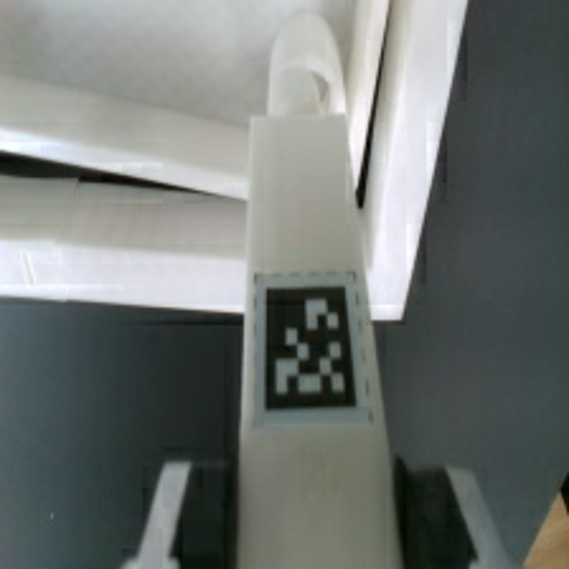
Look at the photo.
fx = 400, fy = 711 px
* **3D distance between the spot at <509, 270> and the spot at <359, 115> (centimeters):** 13
* **the spot at <509, 270> vs the spot at <224, 420> nearer:** spot at <509, 270>
* **Distance (the spot at <339, 95>, the spot at <539, 229>) (centimeters):** 14
* **excess range of the spot at <539, 229> relative to the spot at <359, 115> (centimeters):** 6
* **distance from the spot at <224, 420> to the spot at <13, 445> (centimeters):** 16
